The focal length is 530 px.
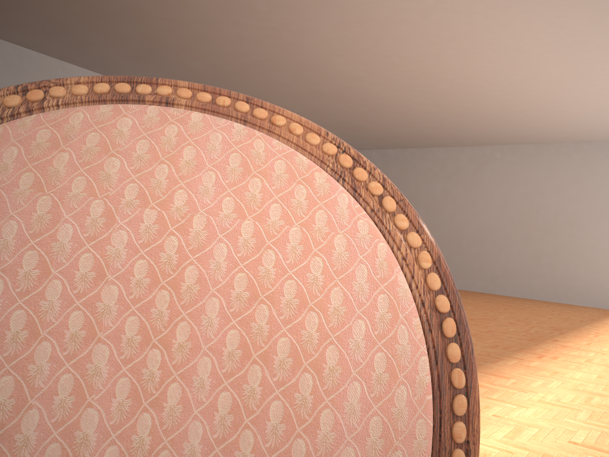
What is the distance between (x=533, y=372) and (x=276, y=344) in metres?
4.45

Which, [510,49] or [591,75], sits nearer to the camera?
[510,49]

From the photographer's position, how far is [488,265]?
14170 millimetres

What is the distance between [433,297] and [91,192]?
20cm

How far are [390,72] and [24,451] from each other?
9698 millimetres

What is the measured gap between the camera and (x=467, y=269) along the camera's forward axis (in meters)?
14.5

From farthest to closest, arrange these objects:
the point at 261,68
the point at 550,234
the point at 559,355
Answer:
the point at 550,234
the point at 261,68
the point at 559,355

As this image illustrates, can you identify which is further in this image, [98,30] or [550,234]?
[550,234]

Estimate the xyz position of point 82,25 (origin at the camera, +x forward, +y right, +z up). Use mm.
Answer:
(8535, -3595, 3381)

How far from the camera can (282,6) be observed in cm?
712

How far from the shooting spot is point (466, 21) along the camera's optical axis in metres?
7.03

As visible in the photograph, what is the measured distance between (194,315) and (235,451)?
0.07 m

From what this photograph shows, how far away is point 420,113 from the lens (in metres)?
11.9

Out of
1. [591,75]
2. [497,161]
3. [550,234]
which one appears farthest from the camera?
[497,161]

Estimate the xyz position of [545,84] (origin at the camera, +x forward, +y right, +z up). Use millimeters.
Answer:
(9176, 4196, 2611)

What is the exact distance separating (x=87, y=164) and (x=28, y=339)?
9 cm

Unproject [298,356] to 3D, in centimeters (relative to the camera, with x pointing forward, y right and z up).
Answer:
(27, 0, -6)

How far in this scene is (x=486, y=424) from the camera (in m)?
2.72

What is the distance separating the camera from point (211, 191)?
0.95 feet

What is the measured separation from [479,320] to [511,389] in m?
4.10

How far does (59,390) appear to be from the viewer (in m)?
0.26

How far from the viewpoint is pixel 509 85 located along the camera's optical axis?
30.8ft

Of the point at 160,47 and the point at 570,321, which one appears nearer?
the point at 570,321
